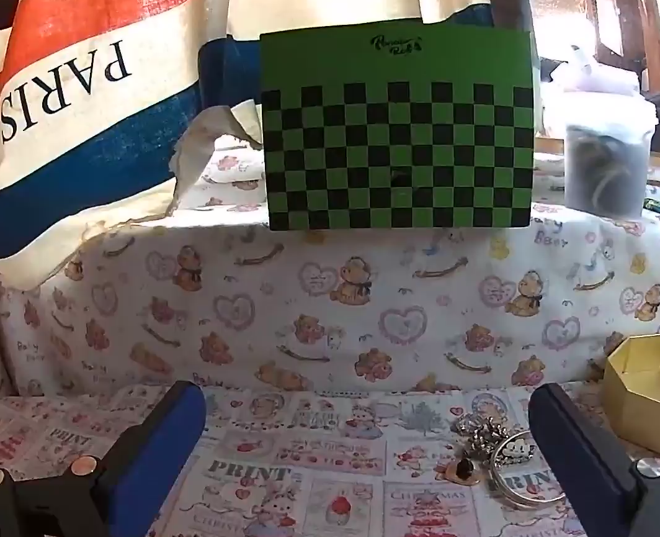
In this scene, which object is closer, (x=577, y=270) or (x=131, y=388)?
(x=577, y=270)

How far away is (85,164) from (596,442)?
1.093 ft

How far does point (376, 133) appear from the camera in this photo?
0.22m

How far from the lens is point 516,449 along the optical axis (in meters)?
0.21

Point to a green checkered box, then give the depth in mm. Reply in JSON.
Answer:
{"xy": [398, 151], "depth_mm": 222}

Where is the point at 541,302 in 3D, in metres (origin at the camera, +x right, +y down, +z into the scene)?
(0.161, 0.026, 0.260)

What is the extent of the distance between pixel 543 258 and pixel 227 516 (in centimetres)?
27.4

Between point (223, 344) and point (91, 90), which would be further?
point (223, 344)

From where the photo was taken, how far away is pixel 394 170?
226 mm

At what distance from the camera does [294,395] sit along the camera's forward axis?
299 mm

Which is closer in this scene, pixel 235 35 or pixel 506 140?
pixel 506 140

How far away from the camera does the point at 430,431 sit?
0.25m

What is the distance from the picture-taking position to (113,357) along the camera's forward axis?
325 mm

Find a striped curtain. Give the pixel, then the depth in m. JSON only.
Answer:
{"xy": [119, 15], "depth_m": 0.221}

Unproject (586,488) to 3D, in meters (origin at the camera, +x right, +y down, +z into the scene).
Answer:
(0.055, 0.048, 0.059)

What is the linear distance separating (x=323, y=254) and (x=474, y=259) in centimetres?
10.8

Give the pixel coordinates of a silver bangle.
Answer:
[528, 500]

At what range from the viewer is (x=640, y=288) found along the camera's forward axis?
0.802 ft

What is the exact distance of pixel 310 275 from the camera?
0.909ft

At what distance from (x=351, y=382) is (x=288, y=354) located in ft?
0.18
